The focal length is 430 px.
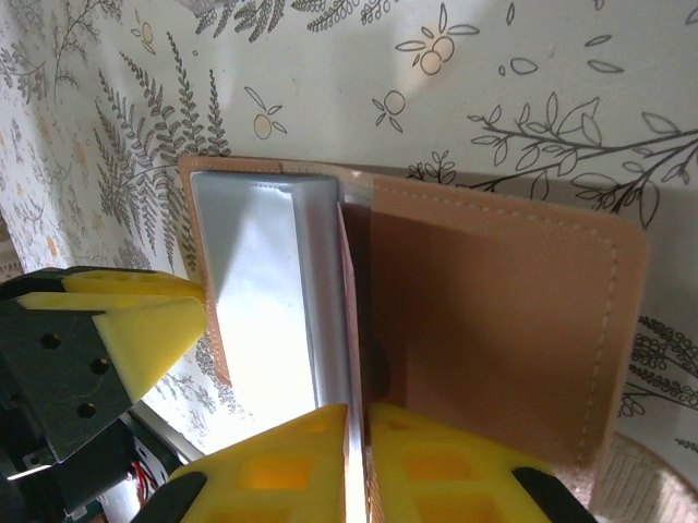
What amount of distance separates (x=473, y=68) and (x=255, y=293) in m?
0.09

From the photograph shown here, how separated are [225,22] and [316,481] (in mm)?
133

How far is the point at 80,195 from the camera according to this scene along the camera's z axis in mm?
280

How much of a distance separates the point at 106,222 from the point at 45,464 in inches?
5.94

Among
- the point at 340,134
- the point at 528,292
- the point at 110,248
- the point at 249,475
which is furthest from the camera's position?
the point at 110,248

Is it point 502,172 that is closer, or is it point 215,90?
point 502,172

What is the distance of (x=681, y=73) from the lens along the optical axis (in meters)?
0.07

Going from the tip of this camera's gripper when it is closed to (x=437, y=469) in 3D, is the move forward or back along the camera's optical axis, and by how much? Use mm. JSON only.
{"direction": "back", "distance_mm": 22}

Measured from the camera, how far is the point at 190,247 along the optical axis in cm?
19.7

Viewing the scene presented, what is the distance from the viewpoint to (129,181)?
21.9 cm

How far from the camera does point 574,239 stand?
0.263ft

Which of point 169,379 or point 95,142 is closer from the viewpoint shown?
point 95,142

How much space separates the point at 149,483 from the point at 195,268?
0.26 meters

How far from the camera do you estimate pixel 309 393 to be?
139 mm

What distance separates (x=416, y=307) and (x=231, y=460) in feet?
0.19

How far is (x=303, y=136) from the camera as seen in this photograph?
126 millimetres

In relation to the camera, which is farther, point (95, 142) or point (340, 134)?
point (95, 142)

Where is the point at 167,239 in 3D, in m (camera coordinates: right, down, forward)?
(-0.092, -0.011, 0.210)

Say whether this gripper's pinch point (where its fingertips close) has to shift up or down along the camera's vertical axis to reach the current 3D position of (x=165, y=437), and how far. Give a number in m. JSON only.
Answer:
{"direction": "down", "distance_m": 0.101}

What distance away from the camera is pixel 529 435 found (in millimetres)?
98

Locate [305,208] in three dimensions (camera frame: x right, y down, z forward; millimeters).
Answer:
(-12, -14, 115)

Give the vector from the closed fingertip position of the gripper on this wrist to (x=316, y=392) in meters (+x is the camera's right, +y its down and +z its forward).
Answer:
(-0.012, 0.006, 0.042)

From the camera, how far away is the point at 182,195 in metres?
0.19

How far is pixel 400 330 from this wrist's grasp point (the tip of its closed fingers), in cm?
3.0

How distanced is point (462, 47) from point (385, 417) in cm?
7.6

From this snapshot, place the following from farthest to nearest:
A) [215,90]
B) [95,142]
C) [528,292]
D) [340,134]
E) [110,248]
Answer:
[110,248], [95,142], [215,90], [340,134], [528,292]

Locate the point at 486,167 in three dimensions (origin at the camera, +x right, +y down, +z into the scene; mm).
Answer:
(29, -20, 92)
